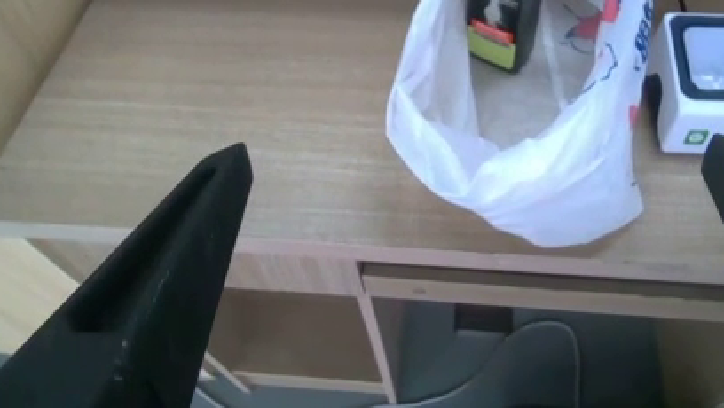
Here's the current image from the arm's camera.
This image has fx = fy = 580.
distance the spot at 511,288 to the spot at 417,392 (cm): 59.1
distance the spot at 206,139 to the spot at 393,137 (cm): 19.1
distance the spot at 419,313 to the spot at 478,332 (cm): 11.8
the spot at 511,288 depth estimate (cm): 52.4
the spot at 417,392 depth from viewpoint (cm): 105.4
depth to the spot at 520,199 (cm): 37.8
